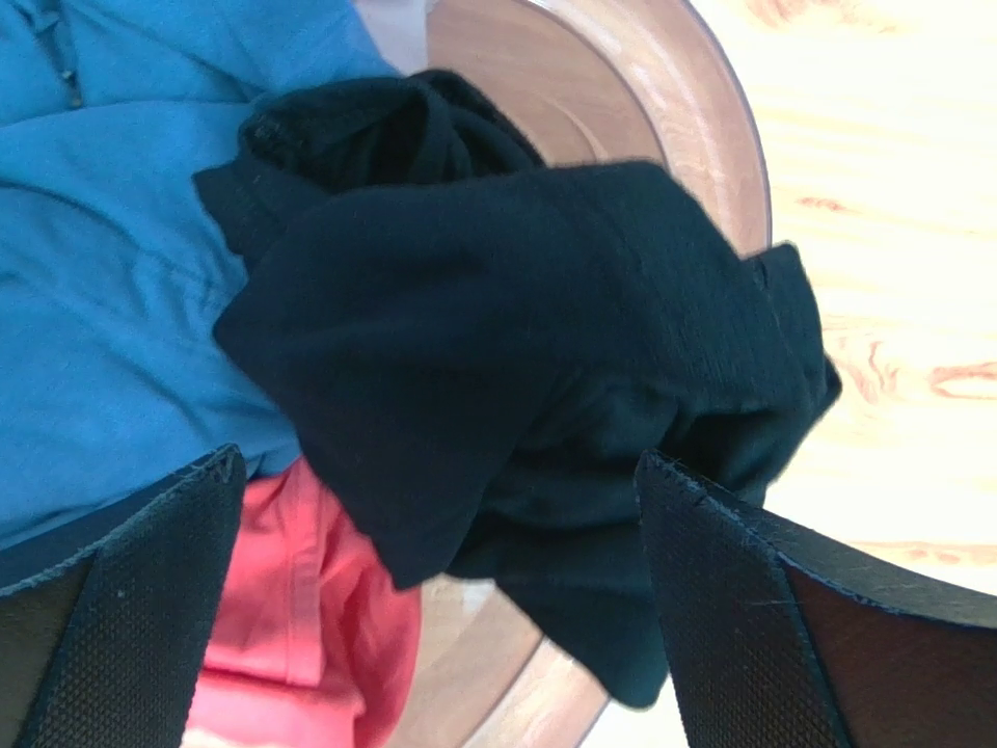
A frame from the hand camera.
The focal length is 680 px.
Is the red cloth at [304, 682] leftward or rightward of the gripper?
Should be left.

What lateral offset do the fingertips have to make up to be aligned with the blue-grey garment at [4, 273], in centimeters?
That's 14.2 cm to the left.

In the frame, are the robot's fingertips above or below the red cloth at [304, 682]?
The robot's fingertips appear above the red cloth at [304, 682] in the frame.

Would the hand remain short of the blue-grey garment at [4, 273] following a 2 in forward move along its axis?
Yes

